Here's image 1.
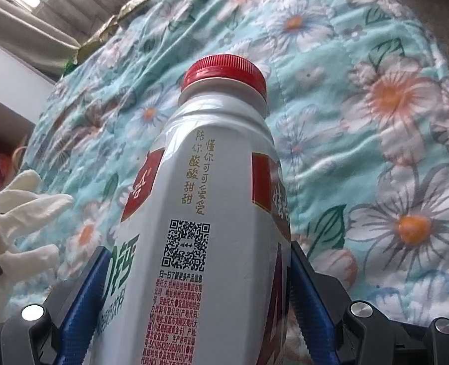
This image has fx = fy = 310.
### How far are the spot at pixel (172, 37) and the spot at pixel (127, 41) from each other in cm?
12.6 centimeters

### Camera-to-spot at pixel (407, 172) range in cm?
13.3 centimeters

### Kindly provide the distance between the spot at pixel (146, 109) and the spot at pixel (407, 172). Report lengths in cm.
23.1 centimeters

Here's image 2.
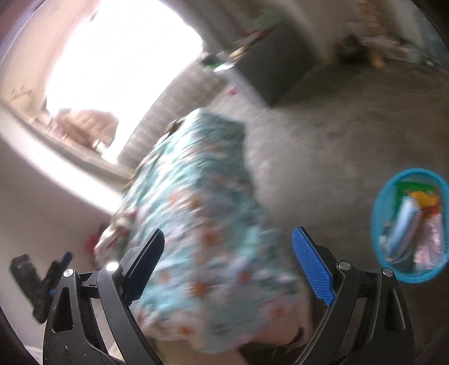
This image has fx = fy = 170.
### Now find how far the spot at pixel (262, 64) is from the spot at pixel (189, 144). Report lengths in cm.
90.4 centimeters

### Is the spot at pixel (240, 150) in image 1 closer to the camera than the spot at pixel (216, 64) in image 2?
yes

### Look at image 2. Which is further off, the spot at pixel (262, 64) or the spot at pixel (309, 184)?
the spot at pixel (262, 64)

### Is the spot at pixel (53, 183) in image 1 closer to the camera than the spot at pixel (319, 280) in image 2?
no

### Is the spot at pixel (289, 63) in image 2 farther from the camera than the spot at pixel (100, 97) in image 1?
yes

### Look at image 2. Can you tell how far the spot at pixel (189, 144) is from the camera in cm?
37.4 centimeters

